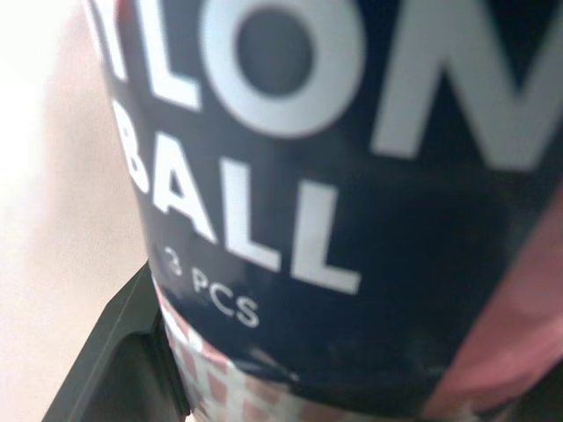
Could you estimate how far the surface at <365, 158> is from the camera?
Approx. 4.1 centimetres
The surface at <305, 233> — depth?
Approx. 4.7 centimetres
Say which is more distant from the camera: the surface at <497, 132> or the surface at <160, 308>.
The surface at <160, 308>
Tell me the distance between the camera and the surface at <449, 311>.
Approx. 4.9 centimetres
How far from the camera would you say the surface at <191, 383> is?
Approx. 6.3 centimetres
